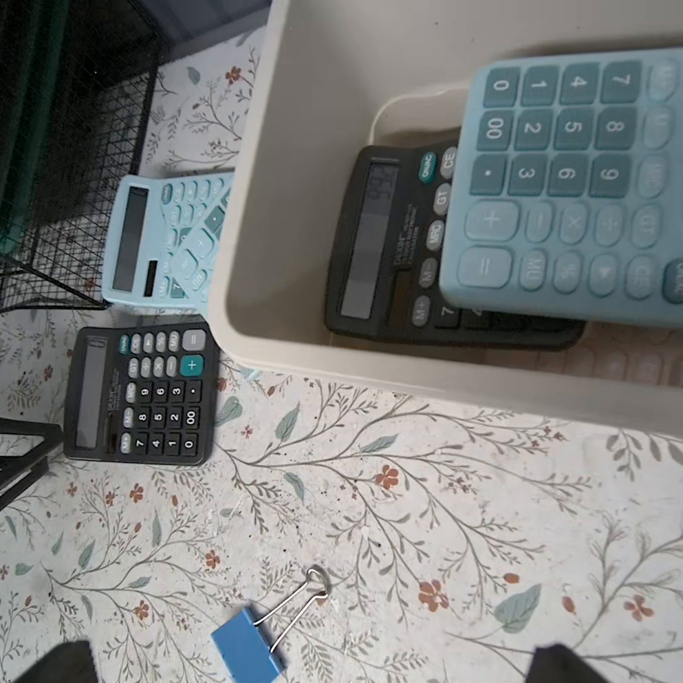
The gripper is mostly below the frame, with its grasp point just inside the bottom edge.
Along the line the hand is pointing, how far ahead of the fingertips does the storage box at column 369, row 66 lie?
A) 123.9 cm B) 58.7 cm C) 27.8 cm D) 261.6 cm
C) 27.8 cm
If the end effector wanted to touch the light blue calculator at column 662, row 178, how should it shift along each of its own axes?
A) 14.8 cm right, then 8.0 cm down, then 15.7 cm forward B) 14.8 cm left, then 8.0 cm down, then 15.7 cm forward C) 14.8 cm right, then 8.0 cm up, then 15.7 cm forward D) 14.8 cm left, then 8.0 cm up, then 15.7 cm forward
C) 14.8 cm right, then 8.0 cm up, then 15.7 cm forward
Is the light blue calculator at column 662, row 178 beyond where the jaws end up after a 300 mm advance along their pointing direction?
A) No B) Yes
A) No
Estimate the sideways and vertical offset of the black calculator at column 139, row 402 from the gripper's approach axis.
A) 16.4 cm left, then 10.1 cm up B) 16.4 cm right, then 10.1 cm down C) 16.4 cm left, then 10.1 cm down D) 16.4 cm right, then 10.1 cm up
C) 16.4 cm left, then 10.1 cm down
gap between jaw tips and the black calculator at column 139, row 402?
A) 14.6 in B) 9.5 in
A) 14.6 in
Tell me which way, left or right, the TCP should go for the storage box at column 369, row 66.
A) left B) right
B) right
